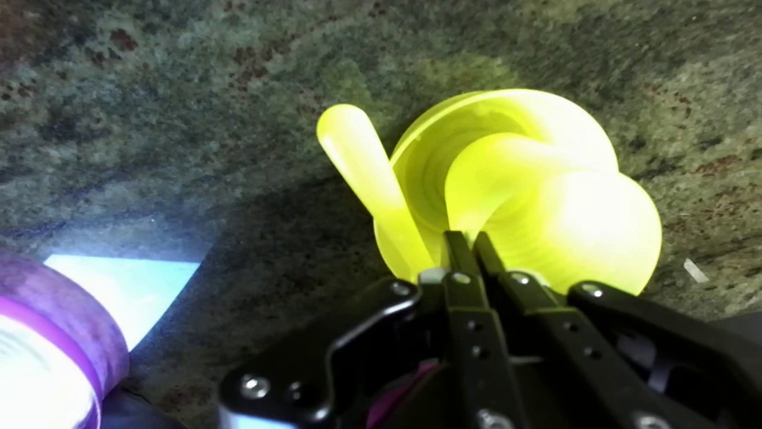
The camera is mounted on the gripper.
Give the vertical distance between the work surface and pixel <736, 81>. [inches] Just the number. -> 0
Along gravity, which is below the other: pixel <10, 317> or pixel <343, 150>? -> pixel <10, 317>
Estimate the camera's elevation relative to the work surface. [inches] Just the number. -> 9
